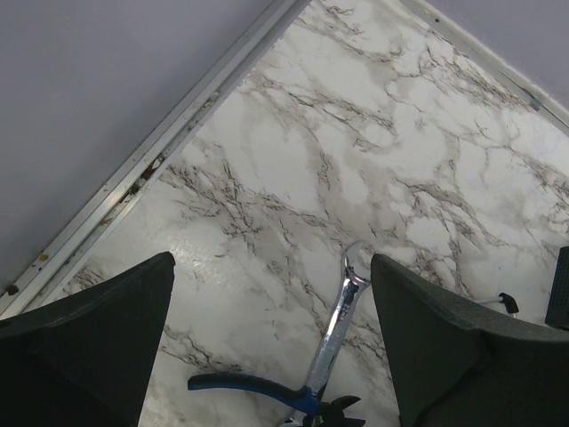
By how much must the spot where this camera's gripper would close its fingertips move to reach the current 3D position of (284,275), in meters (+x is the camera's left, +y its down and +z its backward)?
(-0.004, 0.036, -0.185)

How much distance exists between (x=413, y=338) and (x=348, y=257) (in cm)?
25.5

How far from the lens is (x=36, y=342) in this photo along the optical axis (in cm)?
6.8

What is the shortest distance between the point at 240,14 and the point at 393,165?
0.784ft

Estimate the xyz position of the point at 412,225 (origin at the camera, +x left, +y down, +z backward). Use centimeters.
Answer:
(-13.7, 0.8, -38.0)

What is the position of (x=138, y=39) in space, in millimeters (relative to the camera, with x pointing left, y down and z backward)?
(117, -139, -270)

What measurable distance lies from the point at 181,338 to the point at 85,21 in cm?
24.6

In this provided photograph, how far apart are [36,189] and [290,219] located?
0.215 m

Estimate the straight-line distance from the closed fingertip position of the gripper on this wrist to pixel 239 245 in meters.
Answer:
0.185

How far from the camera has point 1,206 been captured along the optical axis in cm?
24.6

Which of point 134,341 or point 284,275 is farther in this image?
point 284,275

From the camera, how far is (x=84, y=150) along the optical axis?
29.2 centimetres

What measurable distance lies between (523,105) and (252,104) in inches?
14.50

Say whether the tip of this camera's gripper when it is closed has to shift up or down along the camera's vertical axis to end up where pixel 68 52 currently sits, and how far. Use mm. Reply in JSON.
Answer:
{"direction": "up", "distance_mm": 125}

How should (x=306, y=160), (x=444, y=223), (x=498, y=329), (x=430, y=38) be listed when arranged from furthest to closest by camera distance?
1. (x=430, y=38)
2. (x=444, y=223)
3. (x=306, y=160)
4. (x=498, y=329)

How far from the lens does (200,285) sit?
1.029 feet

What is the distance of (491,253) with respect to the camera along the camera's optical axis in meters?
0.397

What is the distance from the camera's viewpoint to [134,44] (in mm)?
270

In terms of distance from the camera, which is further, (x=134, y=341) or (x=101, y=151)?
(x=101, y=151)

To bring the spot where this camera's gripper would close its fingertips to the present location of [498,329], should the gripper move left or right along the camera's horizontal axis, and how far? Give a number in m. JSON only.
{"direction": "right", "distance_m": 0.049}

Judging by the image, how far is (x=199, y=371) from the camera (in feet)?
0.976

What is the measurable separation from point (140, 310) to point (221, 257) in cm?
20.8

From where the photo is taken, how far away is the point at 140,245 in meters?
0.309

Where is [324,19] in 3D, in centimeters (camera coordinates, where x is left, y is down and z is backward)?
(-4.5, -23.6, -41.1)

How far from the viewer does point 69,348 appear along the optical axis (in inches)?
3.08

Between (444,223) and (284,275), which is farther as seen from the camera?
(444,223)

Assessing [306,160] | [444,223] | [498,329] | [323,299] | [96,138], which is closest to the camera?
[498,329]
